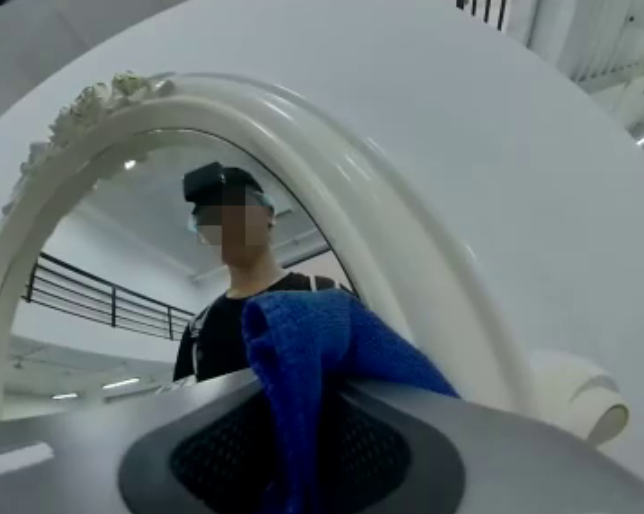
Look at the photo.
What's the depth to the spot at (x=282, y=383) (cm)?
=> 8.2
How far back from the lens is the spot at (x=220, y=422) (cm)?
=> 6.6
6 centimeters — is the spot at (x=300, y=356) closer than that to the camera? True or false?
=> False.
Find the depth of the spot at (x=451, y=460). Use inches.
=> 2.0
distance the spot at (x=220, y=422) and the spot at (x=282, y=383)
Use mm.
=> 22
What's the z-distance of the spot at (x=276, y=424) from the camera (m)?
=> 0.085
